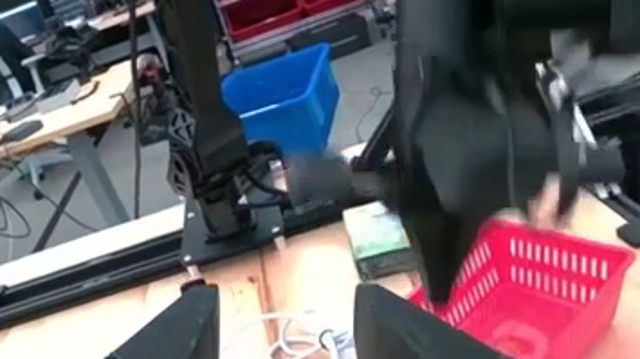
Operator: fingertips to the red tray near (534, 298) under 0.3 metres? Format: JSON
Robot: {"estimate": false}
